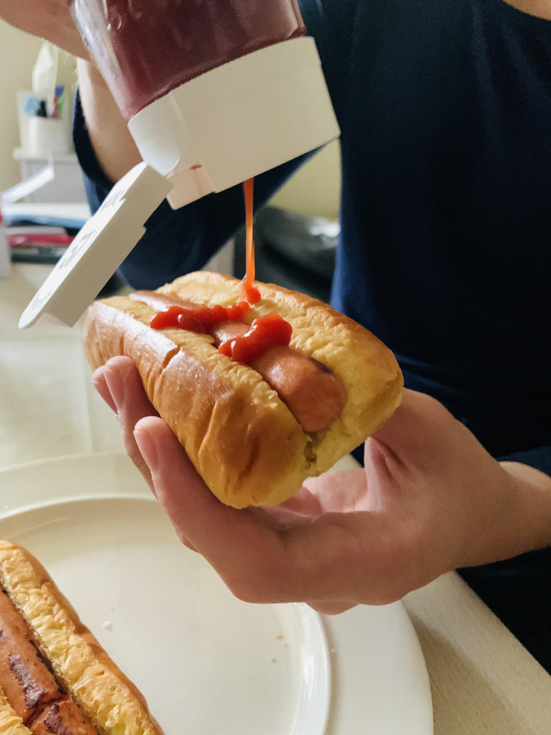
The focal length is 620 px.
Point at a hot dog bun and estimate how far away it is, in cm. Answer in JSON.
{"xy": [240, 395], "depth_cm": 21.8}
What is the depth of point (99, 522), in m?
0.317
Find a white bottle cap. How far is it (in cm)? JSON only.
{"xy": [237, 120], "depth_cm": 18.2}
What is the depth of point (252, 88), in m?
0.180
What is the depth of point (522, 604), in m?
0.286
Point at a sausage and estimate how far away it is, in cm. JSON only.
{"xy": [278, 370], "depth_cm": 22.2}
